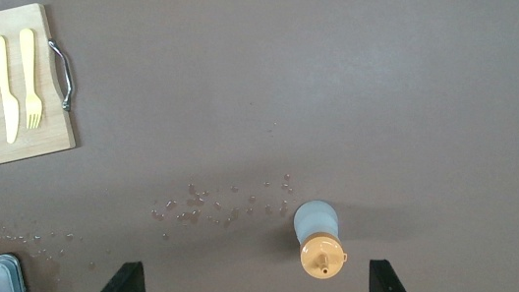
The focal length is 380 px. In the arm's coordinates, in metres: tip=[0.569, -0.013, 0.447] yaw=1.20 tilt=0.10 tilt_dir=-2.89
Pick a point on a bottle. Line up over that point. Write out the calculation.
Bottle: at (318, 240)
Spot straight below the gripper: (290, 154)
Gap right in the image: about 0.039 m
Gap up in the image: about -0.090 m
Image right, in the arm's axes = (cos(yaw), sin(yaw)) = (cos(1.20), sin(1.20)) = (0.362, 0.932)
Image up, in the arm's axes = (-sin(yaw), cos(yaw)) = (-0.932, 0.362)
Move = gap right * image right + gap up * image up = 0.039 * (0.362, 0.932) + (-0.090) * (-0.932, 0.362) = (0.098, 0.004) m
Goal = tip + move = (0.569, -0.013) + (0.098, 0.004) = (0.667, -0.009) m
Length of the move = sqrt(0.098^2 + 0.004^2) = 0.098 m
Lined up before moving (within 0.02 m)? 0.098 >= 0.02, so no
